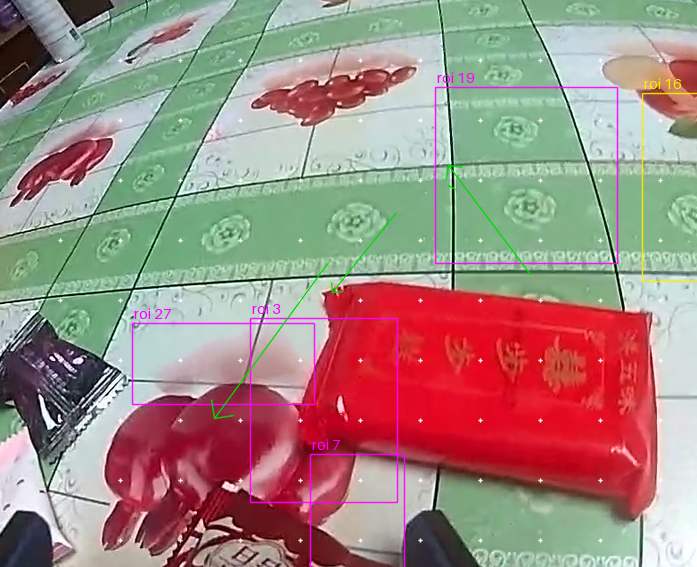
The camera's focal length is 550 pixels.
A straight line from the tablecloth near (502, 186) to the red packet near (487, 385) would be 101 mm long.
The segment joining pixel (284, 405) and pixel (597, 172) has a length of 155 mm.
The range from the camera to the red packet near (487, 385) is 140 mm.
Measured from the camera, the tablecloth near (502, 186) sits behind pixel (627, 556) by 98 mm.
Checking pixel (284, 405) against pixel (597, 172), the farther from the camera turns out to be pixel (597, 172).
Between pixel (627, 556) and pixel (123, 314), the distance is 208 mm.
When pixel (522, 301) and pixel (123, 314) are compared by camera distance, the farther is pixel (123, 314).
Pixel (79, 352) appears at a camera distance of 198 mm.
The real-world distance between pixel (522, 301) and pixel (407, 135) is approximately 121 mm.
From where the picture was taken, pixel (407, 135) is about 251 mm away.
